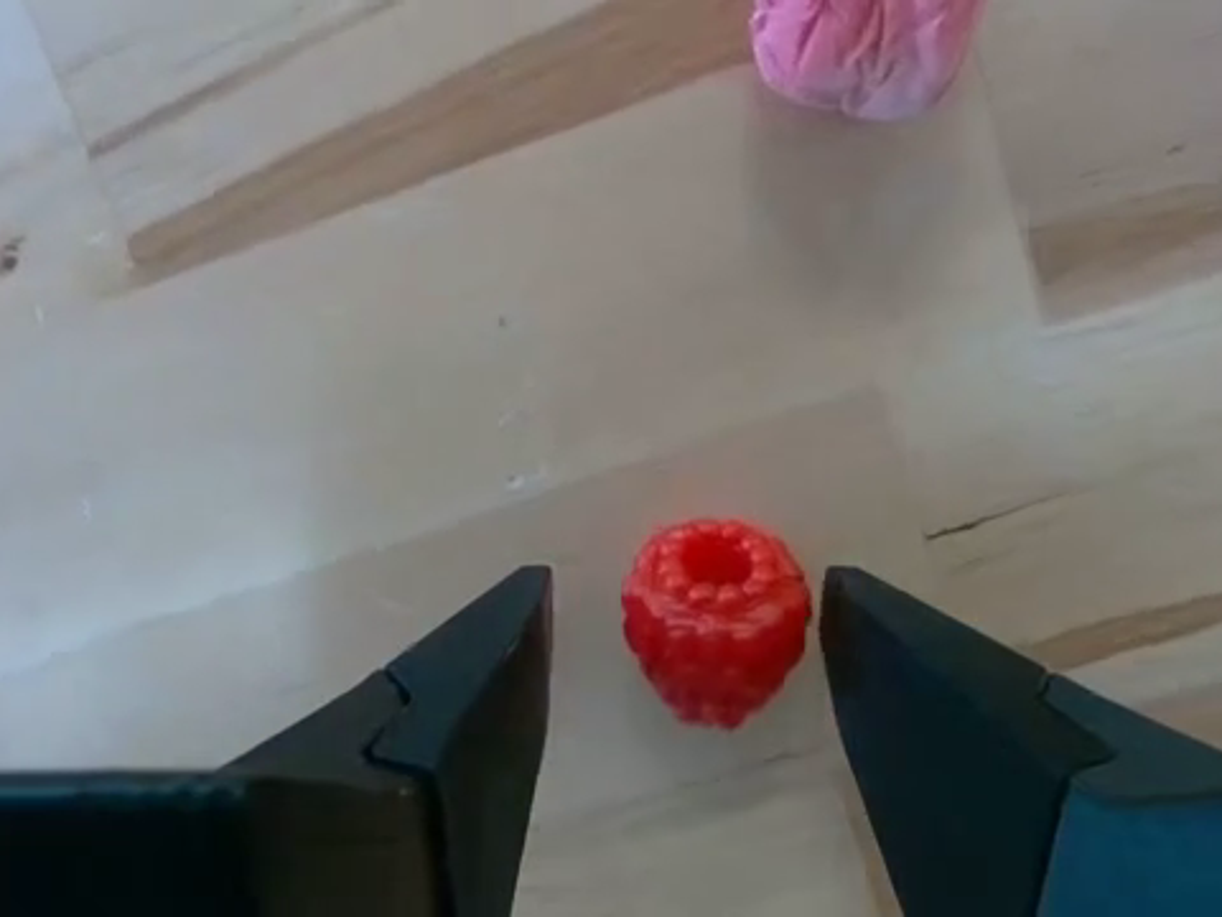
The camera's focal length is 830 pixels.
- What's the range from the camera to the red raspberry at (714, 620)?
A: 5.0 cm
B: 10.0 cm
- B
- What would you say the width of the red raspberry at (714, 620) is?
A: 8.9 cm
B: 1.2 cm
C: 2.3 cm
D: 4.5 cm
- C
